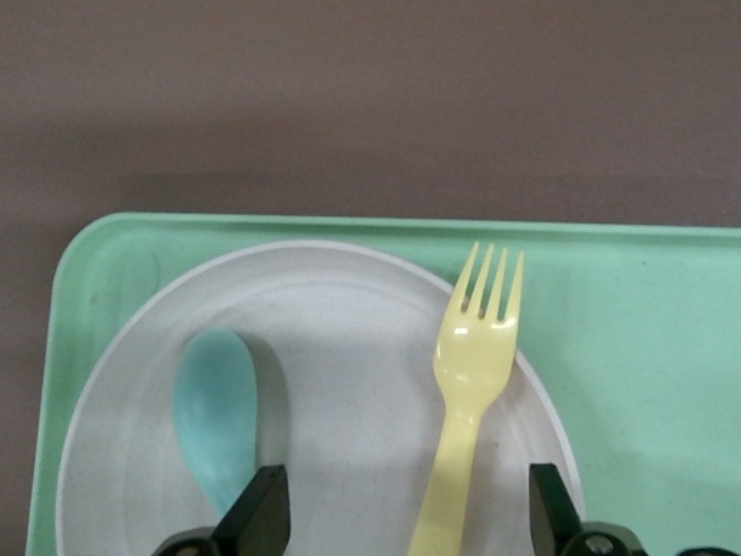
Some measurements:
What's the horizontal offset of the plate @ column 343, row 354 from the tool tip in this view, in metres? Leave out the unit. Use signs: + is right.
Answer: -0.028
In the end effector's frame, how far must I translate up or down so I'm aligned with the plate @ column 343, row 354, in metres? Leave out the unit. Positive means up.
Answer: 0.027
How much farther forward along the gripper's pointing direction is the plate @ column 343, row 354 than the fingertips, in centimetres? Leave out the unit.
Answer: 5.3
